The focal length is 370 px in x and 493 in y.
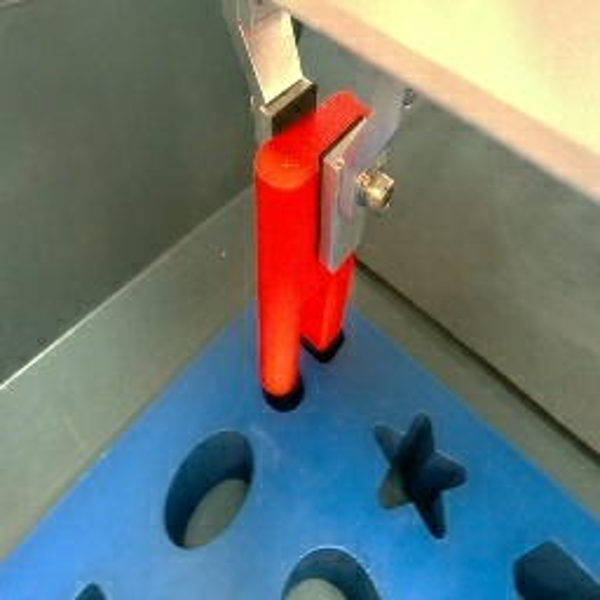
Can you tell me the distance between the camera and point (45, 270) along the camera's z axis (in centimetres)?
23.9

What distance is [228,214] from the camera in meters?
0.33

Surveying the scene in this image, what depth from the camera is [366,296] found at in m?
0.30

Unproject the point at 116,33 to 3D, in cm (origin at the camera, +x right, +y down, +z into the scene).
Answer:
(-11.3, -12.7, 23.1)

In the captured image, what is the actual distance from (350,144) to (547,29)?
0.192 ft

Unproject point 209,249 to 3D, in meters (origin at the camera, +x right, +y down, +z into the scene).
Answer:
(-0.070, -0.032, 0.309)

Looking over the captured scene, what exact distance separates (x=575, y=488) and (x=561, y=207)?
136 millimetres

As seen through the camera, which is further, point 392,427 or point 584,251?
point 584,251

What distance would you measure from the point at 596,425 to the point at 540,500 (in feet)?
0.32

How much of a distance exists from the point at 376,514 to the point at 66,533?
0.437 ft

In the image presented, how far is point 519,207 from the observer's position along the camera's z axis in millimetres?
251

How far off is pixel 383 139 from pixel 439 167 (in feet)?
0.65

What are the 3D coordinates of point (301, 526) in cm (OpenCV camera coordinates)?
(0.3, 7.5, 16.0)

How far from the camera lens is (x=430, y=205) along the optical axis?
0.28m

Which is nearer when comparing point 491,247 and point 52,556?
point 52,556

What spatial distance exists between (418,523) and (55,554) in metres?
0.15

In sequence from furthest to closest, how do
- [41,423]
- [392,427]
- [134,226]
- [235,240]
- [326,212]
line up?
[235,240], [134,226], [41,423], [392,427], [326,212]

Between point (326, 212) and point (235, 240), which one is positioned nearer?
point (326, 212)

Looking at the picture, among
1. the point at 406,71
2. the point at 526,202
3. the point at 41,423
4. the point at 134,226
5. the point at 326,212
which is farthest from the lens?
the point at 134,226

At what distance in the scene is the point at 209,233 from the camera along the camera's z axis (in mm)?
318

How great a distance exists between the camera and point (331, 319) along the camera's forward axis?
18.7cm

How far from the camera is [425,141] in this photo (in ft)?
0.91

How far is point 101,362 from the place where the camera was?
24.9 centimetres
